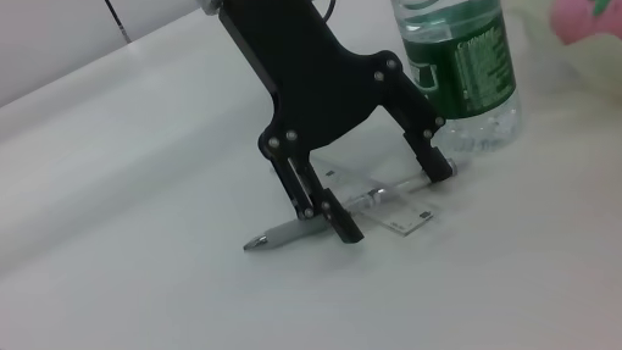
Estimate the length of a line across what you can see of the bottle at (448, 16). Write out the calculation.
Physical size ≈ 5.8 cm
Endpoints: (396, 26), (500, 7)
Apparent size = √((500 - 396)² + (26 - 7)²) = 106 px
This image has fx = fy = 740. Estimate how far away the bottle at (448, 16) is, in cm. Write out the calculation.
Distance from the camera = focal length × physical size / apparent size = 740 × 5.8 / 106 = 40.5 cm
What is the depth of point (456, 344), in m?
0.349
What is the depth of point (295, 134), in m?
0.378
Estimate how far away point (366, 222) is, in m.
0.444
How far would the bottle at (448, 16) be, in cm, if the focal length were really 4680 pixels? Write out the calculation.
Distance from the camera = focal length × physical size / apparent size = 4680 × 5.8 / 106 = 256.1 cm
